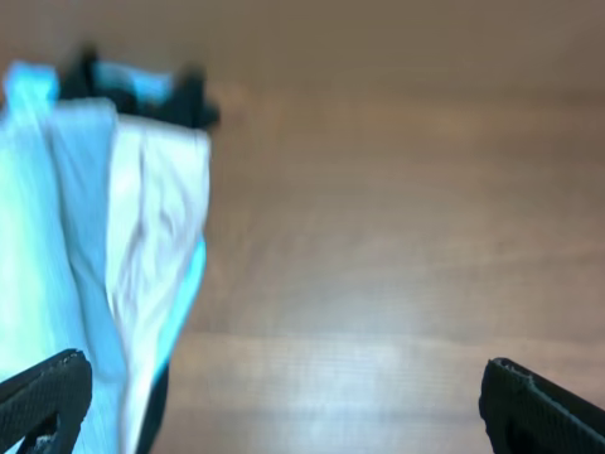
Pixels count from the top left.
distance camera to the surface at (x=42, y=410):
0.075 m
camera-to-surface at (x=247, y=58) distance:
0.561 m
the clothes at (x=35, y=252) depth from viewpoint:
0.387 m
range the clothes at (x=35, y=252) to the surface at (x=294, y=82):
0.406 m
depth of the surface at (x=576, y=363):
0.450 m
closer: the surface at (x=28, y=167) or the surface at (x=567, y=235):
the surface at (x=28, y=167)
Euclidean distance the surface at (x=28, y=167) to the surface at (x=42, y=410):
0.446 m
